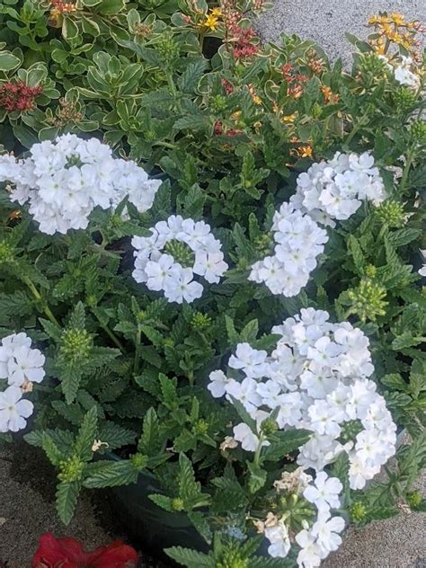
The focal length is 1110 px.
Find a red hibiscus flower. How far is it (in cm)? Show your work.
Position in the image: (81, 557)
Endpoints: (35, 553), (137, 557)
Size in the image = sqrt((137 - 35)^2 + (557 - 553)^2) = 102 px
Physical size: about 8.4 cm
Distance = focal length * physical size / size in the image = 1110 * 8.4 / 102 = 91.4 cm
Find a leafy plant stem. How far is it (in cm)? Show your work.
Position in the image: (40, 300)
Endpoints: (24, 276), (57, 325)
Size in the image = sqrt((57 - 24)^2 + (325 - 276)^2) = 59 px
Physical size: about 4.8 cm
Distance = focal length * physical size / size in the image = 1110 * 4.8 / 59 = 90.3 cm
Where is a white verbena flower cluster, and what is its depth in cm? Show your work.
Position in the image: (314, 394)
Endpoints: (238, 344), (393, 454)
Size in the image = sqrt((393 - 238)^2 + (454 - 344)^2) = 190 px
Physical size: about 13.9 cm
Distance = focal length * physical size / size in the image = 1110 * 13.9 / 190 = 81.2 cm
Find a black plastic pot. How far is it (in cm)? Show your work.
Position in the image: (153, 517)
Endpoints: (109, 457), (206, 550)
Size in the image = sqrt((206 - 109)^2 + (550 - 457)^2) = 134 px
Physical size: about 11.4 cm
Distance = focal length * physical size / size in the image = 1110 * 11.4 / 134 = 94.4 cm
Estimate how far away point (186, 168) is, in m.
0.969
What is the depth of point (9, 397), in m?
0.837
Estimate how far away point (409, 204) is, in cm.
100.8
